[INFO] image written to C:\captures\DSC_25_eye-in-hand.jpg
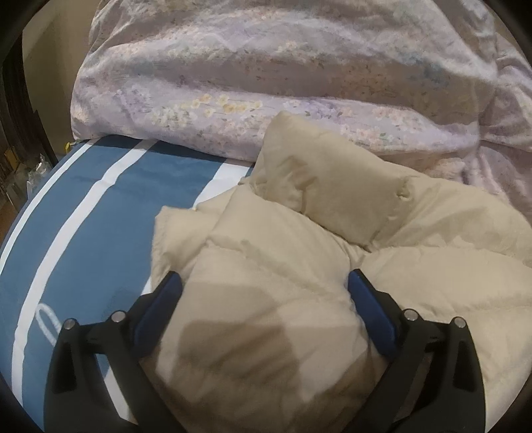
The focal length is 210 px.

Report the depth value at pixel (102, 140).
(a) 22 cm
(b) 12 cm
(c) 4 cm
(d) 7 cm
(a)
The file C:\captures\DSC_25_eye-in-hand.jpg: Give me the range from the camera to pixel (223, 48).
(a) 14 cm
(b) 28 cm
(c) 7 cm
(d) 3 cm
(a)
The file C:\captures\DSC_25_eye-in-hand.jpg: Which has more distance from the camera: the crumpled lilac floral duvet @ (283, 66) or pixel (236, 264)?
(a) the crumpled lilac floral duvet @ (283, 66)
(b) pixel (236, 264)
(a)
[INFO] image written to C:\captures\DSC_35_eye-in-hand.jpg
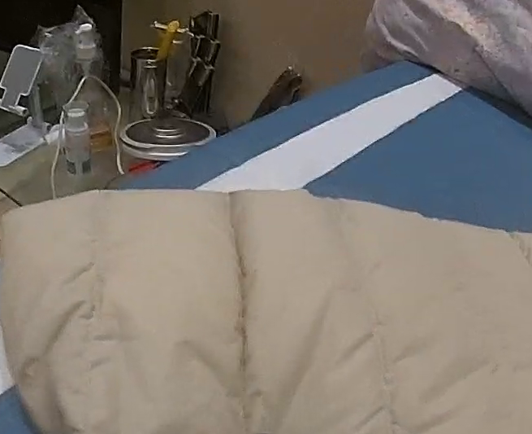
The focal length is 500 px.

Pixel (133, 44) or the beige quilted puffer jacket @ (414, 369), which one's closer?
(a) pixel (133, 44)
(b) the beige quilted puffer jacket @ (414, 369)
(b)
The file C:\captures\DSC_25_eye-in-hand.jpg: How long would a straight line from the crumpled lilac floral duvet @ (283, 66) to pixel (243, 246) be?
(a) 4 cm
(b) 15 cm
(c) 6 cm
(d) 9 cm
(b)
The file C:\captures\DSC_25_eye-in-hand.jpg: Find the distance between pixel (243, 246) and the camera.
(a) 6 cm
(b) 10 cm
(b)
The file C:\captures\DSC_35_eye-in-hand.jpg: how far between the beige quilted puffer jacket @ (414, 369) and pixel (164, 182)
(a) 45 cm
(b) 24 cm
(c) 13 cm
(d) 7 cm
(c)
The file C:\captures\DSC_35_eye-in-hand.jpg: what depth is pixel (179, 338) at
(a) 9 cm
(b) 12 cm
(b)
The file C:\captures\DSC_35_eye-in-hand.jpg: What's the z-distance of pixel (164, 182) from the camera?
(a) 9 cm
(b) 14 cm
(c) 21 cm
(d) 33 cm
(c)
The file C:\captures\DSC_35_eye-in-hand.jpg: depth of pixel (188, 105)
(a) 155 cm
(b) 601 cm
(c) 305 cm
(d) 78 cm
(d)
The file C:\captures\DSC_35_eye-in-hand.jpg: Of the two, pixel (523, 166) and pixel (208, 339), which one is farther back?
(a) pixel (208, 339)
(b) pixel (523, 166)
(b)
